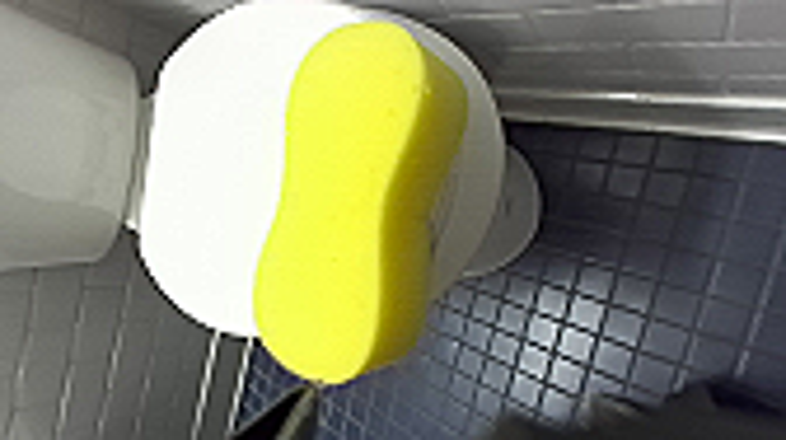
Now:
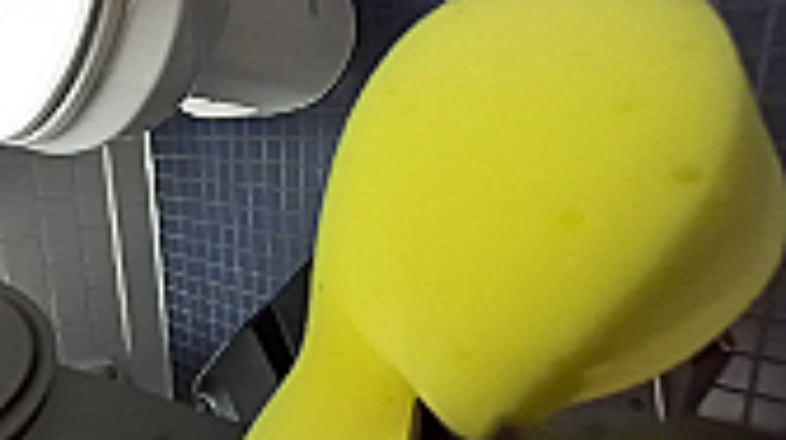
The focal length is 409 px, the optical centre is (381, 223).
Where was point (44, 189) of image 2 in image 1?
hidden
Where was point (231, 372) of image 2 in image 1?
out of view
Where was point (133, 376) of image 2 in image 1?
out of view
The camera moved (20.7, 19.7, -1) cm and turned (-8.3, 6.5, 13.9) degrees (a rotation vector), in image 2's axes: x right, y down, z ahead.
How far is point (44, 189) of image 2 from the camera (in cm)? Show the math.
Same point in image 1: hidden, so can't triangulate
Depth by eye ≈ 93.2 cm
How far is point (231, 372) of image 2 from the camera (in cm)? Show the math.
Same point in image 1: out of view, so can't triangulate
Depth by eye ≈ 62.0 cm
